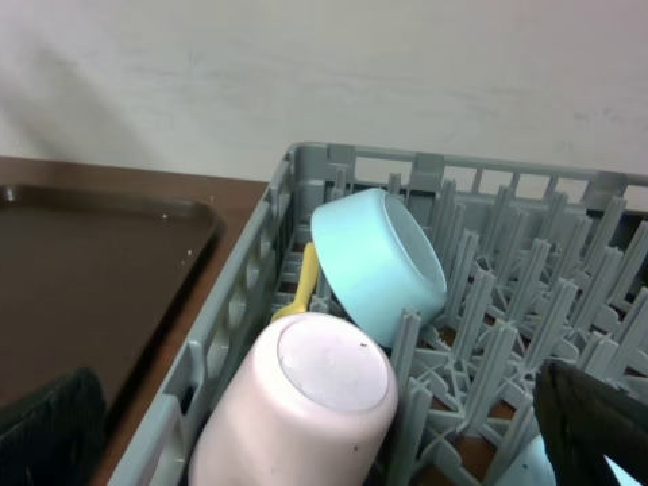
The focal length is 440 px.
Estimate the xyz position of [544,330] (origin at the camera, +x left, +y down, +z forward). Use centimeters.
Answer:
(-15.7, 6.2, 31.6)

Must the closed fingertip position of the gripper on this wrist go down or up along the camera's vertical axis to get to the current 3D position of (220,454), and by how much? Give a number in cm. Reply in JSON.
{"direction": "down", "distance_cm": 5.0}

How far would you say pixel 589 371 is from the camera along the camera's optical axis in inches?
10.03

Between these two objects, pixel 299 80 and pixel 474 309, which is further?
pixel 299 80

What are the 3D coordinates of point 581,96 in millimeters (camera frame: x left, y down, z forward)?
(-317, -181, 546)

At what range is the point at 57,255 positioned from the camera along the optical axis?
423mm

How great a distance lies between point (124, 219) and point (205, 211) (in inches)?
3.62

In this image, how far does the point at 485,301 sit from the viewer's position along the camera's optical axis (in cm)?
30.0

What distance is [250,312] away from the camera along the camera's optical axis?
0.296 meters

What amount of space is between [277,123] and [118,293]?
1.031ft

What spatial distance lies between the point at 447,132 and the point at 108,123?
46.6 cm

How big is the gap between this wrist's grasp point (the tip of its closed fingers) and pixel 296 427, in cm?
6.7

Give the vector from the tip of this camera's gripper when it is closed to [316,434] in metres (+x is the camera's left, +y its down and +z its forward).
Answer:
(0.000, 0.033, 0.058)

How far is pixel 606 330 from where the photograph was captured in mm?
386

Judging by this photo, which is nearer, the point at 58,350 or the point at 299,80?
the point at 58,350

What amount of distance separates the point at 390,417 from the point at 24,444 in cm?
12.7

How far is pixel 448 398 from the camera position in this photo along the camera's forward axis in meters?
0.297

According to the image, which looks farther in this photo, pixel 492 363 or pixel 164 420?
pixel 492 363

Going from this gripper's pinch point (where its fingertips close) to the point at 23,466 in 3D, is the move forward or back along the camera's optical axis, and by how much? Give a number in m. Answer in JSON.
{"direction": "back", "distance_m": 0.025}

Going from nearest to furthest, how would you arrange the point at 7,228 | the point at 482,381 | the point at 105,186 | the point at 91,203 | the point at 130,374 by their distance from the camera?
1. the point at 482,381
2. the point at 130,374
3. the point at 7,228
4. the point at 91,203
5. the point at 105,186

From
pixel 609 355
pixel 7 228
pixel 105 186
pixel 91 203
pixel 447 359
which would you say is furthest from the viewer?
pixel 105 186

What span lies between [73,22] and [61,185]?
0.684 feet

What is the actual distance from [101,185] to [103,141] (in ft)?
0.275

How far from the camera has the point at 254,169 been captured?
621 millimetres

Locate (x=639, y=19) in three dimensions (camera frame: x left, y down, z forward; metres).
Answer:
(-0.358, -0.254, 0.504)

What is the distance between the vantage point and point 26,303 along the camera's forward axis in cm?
36.1

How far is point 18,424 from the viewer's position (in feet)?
0.223
